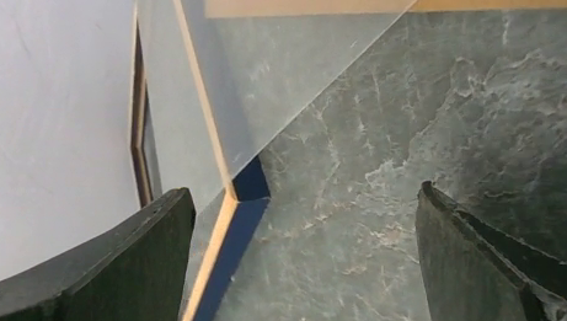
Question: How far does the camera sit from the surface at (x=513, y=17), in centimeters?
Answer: 12.3 centimeters

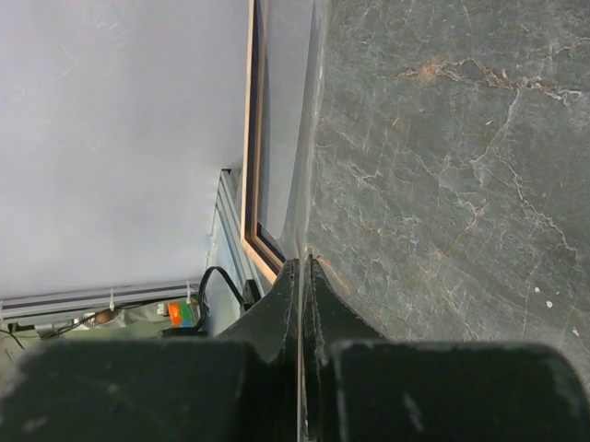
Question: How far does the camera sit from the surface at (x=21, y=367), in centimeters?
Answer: 3.3 centimeters

